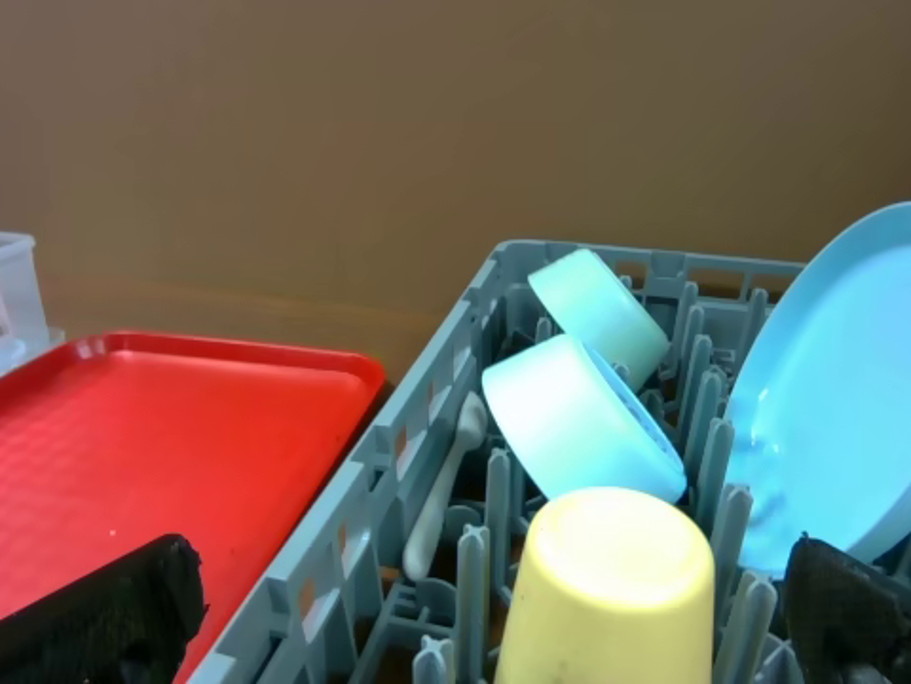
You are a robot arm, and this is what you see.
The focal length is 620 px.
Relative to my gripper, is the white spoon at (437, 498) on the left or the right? Left
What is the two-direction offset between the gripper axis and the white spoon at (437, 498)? 3.1 centimeters to the left, 15.0 centimeters down
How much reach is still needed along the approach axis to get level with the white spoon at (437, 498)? Approximately 20.2 centimeters
